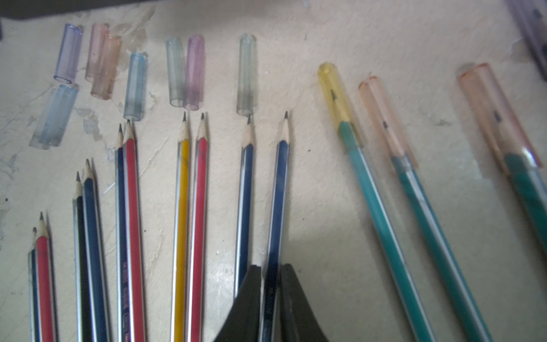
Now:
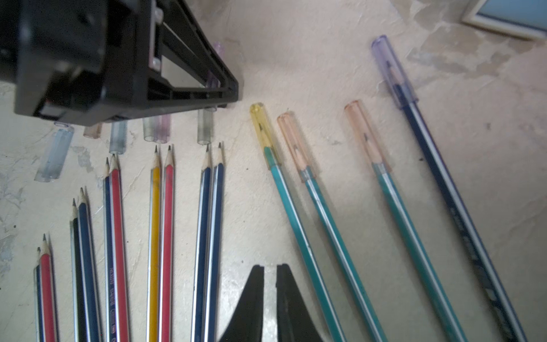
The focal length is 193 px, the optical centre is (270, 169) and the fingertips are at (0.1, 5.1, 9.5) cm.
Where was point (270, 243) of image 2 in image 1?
[341, 250]
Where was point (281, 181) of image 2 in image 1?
[365, 169]
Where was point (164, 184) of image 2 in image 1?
[196, 162]
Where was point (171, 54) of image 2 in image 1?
out of view
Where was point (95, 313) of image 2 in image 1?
[103, 314]
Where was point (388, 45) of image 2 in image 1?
out of view
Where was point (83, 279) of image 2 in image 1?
[89, 271]
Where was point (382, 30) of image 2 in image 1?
out of view
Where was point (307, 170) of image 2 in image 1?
[406, 158]
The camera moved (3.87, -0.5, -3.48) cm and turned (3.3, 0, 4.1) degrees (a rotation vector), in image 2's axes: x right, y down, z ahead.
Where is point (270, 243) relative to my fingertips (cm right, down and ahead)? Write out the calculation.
In image 1: (341, 250)
Lens distortion: small
Without the rotation = (341, 250) rotated by (-3.3, 0, -4.1) degrees = (349, 258)
Parallax in x = 349 − 270 = 79 px
Pixels from centre = 349 − 270 = 79 px
Depth = (focal length × move right − pixels from centre × move ahead) ÷ parallax = (193 × 3.87 − 79 × (-3.48)) ÷ 79 = (746.91 − (-274.92)) ÷ 79 = 1021.83 ÷ 79 = 12.9 cm
Right of the camera ≈ 0.0 cm
Down from the camera ≈ 4.6 cm
From the fingertips = (right, down, depth) − fingertips = (0.0, 4.6, 12.9) − (0.1, 5.1, 9.5) = (-0.1, -0.5, 3.4) cm
Would the fingertips close on that exact spot? no
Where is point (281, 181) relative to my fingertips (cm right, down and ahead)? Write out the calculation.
In image 1: (365, 169)
Lens distortion: small
Without the rotation = (365, 169) rotated by (-3.3, 0, -4.1) degrees = (365, 173)
Parallax in x = 365 − 281 = 84 px
Pixels from centre = 365 − 270 = 95 px
Depth = (focal length × move right − pixels from centre × move ahead) ÷ parallax = (193 × 3.87 − 95 × (-3.48)) ÷ 84 = (746.91 − (-330.6)) ÷ 84 = 1077.51 ÷ 84 = 12.8 cm
Right of the camera = (x − centre x) × depth ÷ focal length = (281 − 270) × 12.8 ÷ 193 = 0.7 cm
Down from the camera = (y − centre y) × depth ÷ focal length = (181 − 169) × 12.8 ÷ 193 = 0.8 cm
From the fingertips = (right, down, depth) − fingertips = (0.7, 0.8, 12.8) − (0.1, 5.1, 9.5) = (0.6, -4.3, 3.3) cm
Would the fingertips close on that exact spot? no
